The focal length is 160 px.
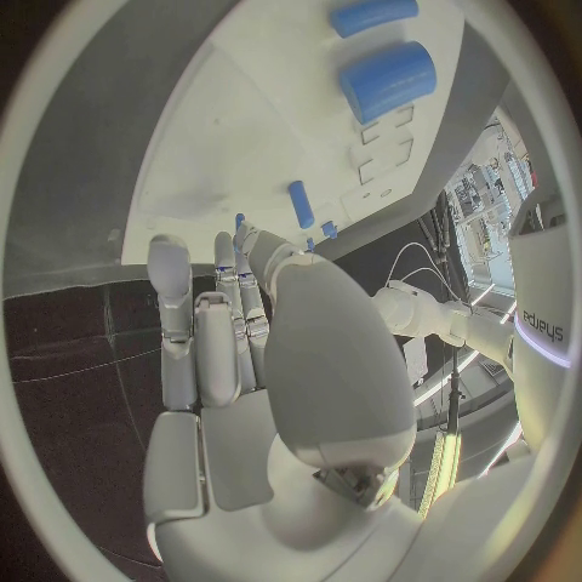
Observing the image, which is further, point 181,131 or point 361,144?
point 361,144

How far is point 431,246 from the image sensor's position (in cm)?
58.2

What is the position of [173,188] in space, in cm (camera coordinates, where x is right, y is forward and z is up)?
(-9.3, 10.7, 6.8)

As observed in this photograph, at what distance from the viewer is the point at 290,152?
0.403ft

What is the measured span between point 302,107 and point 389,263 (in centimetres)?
75.1

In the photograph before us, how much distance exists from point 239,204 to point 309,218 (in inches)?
3.04

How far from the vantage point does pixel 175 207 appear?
0.126 metres

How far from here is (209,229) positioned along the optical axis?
0.182 metres

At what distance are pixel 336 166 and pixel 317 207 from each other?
0.250ft

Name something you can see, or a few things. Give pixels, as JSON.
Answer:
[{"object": "cylinder", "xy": [388, 79]}]

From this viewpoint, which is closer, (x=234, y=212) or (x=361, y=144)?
(x=361, y=144)

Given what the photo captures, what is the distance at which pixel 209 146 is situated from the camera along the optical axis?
0.091 meters

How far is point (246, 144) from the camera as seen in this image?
0.103 m

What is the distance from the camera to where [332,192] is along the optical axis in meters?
0.202

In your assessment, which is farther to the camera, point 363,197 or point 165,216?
point 363,197

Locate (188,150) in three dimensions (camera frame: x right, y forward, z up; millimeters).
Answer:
(-67, 86, 78)

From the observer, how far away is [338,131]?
0.371 ft

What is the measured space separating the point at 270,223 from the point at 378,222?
0.386 m
